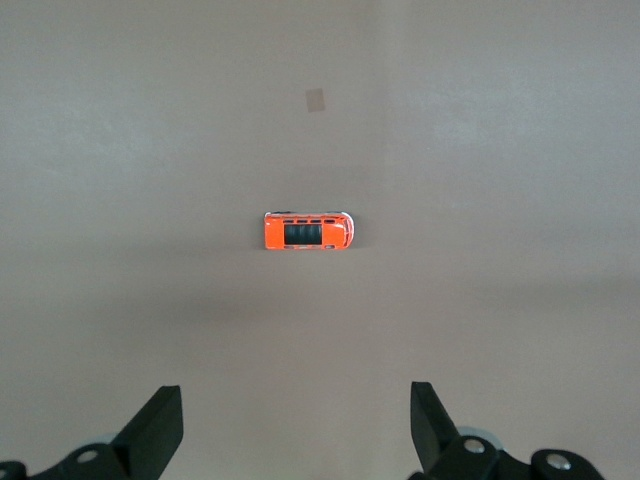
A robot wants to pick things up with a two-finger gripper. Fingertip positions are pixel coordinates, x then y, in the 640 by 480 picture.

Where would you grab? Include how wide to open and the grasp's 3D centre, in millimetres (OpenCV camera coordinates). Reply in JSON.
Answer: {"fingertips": [[309, 206], [310, 251]], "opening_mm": 64, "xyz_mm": [-18, -21, 546]}

